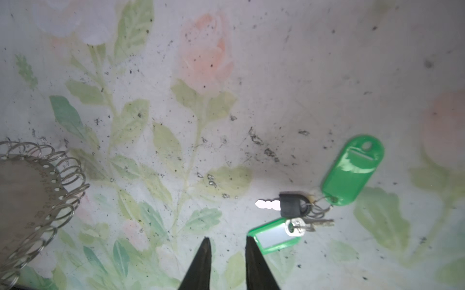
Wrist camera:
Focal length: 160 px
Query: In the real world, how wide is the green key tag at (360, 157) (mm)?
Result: 23 mm.
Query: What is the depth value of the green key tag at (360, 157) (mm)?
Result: 106 mm.
